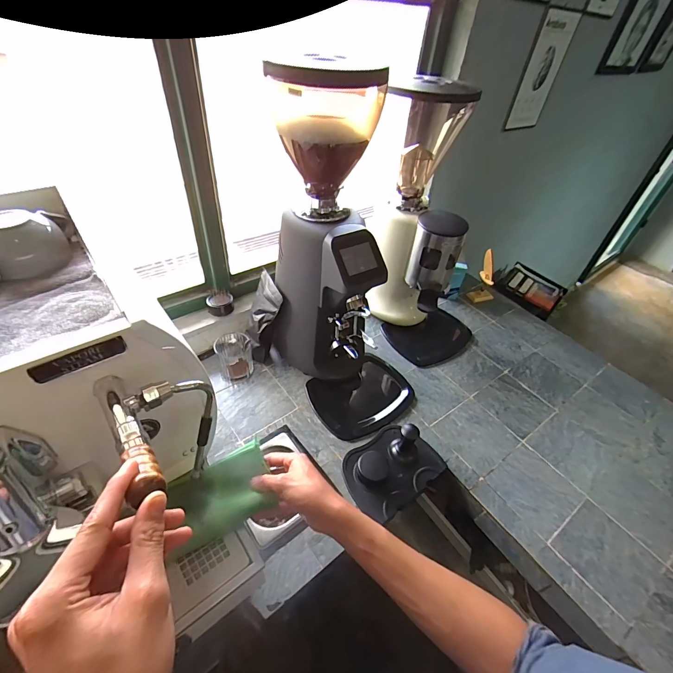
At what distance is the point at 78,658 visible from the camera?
0.611 ft

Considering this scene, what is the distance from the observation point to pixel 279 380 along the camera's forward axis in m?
0.884

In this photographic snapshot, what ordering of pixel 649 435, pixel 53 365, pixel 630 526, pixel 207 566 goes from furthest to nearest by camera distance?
pixel 649 435
pixel 630 526
pixel 207 566
pixel 53 365

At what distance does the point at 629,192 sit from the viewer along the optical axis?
210.8 centimetres

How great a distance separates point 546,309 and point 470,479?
0.987 meters

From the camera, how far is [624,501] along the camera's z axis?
0.715 metres

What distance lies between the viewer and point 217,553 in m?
0.474

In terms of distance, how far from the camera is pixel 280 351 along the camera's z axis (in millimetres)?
924

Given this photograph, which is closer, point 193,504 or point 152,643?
point 152,643

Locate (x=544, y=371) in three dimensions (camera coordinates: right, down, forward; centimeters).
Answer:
(56.1, 9.5, 95.7)

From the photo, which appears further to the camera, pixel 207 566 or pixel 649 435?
pixel 649 435

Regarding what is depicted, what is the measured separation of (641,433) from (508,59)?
103.7 centimetres

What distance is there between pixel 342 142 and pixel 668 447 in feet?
3.172

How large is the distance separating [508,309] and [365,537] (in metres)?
0.913

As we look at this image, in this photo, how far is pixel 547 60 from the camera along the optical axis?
3.344 feet

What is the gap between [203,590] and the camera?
1.470ft

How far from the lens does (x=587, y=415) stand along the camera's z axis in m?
0.859

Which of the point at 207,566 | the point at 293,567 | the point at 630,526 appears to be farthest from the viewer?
the point at 630,526

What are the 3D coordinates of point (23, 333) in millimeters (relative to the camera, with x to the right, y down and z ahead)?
(-321, -3, 365)

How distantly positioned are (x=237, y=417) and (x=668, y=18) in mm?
1926

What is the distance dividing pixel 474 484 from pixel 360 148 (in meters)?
0.682

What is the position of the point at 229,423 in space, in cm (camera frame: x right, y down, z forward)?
(-23.6, 19.3, 78.7)

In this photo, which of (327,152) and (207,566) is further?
(327,152)
